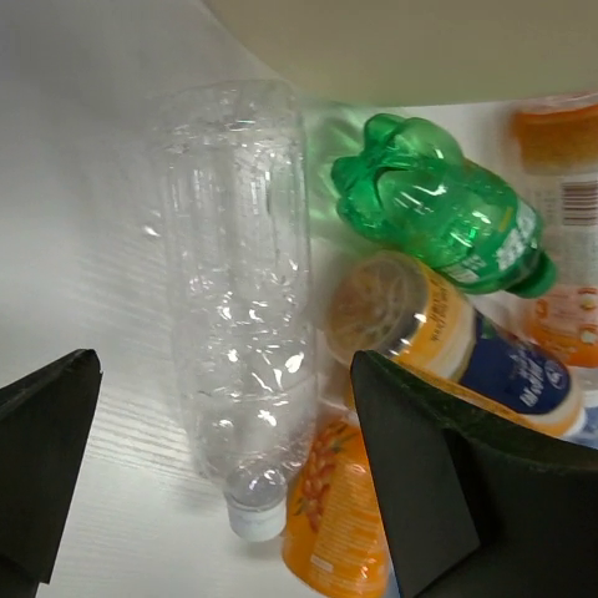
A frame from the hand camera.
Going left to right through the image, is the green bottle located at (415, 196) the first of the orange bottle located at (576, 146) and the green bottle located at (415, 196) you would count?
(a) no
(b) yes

b

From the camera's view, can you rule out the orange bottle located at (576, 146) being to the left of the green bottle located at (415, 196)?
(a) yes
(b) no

a

